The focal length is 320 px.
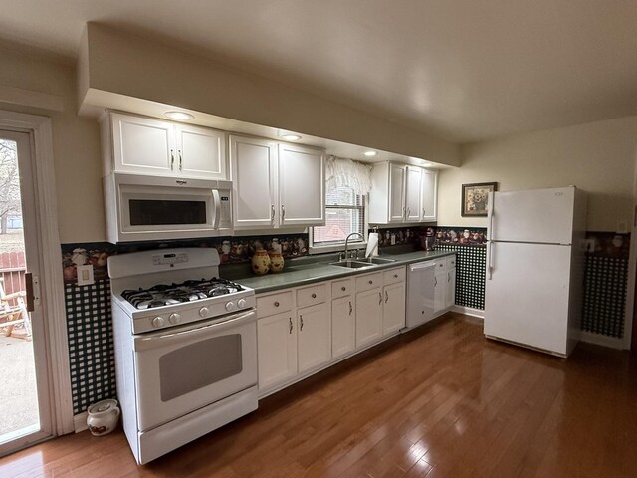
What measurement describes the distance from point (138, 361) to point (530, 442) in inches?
94.4

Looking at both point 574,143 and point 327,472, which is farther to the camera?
point 574,143

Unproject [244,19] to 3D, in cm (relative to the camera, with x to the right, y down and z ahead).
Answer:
(-37, -110, 161)

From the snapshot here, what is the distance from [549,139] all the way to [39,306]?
499 cm

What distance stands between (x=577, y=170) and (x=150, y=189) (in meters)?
4.23

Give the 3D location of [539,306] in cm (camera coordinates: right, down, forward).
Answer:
(222, 67, 321)

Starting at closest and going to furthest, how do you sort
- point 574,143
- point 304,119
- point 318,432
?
point 318,432 → point 304,119 → point 574,143

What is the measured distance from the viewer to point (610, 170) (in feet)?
11.0

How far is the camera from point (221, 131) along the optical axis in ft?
7.76

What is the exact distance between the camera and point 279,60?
2.03 meters

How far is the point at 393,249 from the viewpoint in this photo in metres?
4.48

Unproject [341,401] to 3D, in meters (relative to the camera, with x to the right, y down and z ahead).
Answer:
(0.18, 1.24, 2.44)

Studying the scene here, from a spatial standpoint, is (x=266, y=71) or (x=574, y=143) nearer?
(x=266, y=71)

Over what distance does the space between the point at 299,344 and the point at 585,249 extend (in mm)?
3294

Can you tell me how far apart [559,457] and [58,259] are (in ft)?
10.8

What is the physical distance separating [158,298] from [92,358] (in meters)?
0.75

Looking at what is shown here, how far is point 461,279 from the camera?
4.48 m

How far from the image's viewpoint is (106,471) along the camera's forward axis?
5.95ft

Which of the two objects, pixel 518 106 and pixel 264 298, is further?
pixel 518 106

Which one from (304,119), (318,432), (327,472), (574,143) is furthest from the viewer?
(574,143)

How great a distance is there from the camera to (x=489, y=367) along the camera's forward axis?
2.97m

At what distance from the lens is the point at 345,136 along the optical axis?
112 inches

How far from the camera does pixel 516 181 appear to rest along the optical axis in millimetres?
3961
